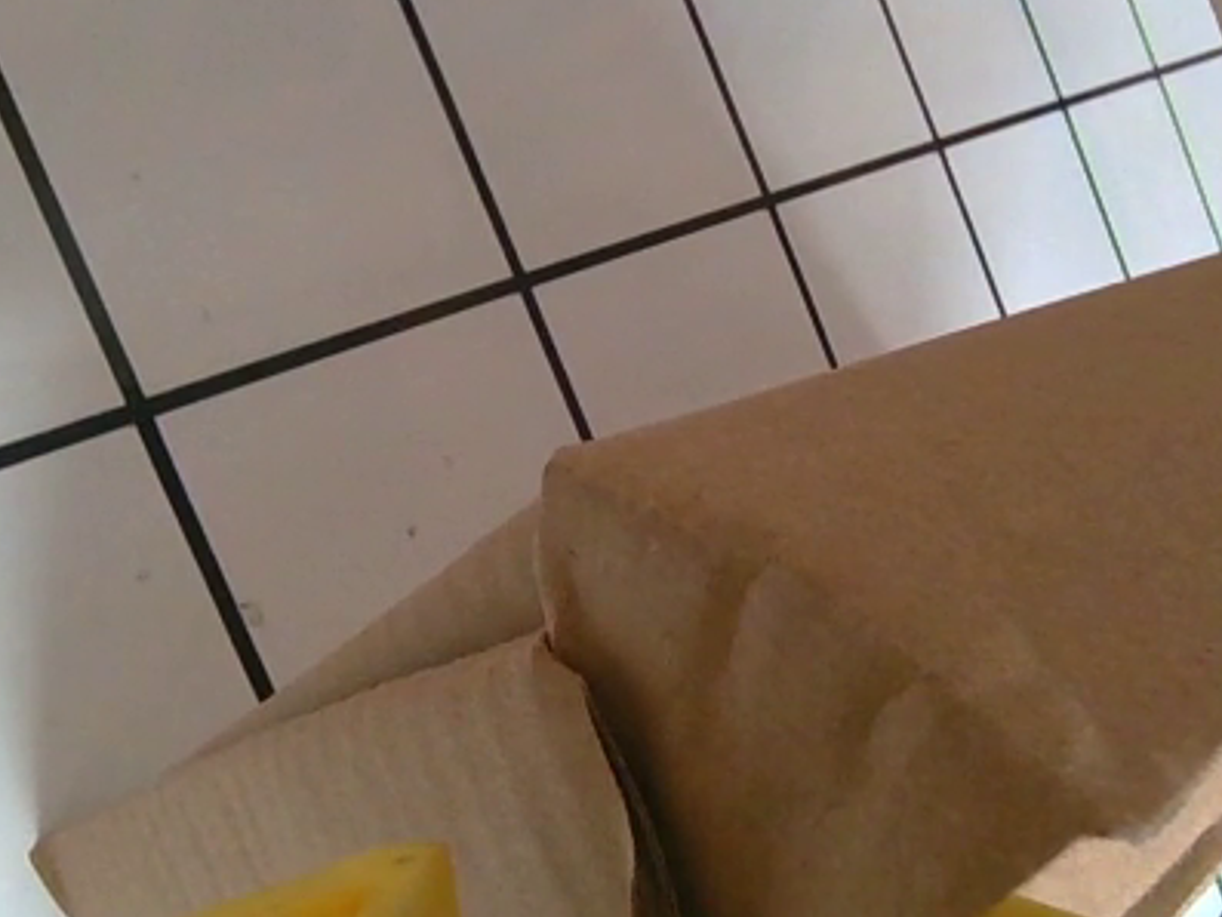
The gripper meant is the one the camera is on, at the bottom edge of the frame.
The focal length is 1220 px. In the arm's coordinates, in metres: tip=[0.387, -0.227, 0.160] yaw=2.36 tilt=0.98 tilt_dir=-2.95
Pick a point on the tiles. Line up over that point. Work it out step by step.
Tiles: at (90, 176)
Spot straight below the gripper: (628, 905)
Gap right in the image ≈ -0.010 m
Gap up in the image ≈ 0.125 m
Image right, in the arm's axes = (cos(yaw), sin(yaw)) = (cos(2.36), sin(2.36)) = (-0.710, 0.704)
Image up, in the arm's axes = (-sin(yaw), cos(yaw)) = (-0.704, -0.710)
Move = gap right × image right + gap up × image up = -0.010 × (-0.710, 0.704) + 0.125 × (-0.704, -0.710) = (-0.081, -0.096) m
Goal = tip + move = (0.387, -0.227) + (-0.081, -0.096) = (0.306, -0.323) m
Distance to move = √((-0.081)² + (-0.096)²) = 0.126 m
Lined up to begin with (within 0.02 m)? 0.126 ≥ 0.02, so no
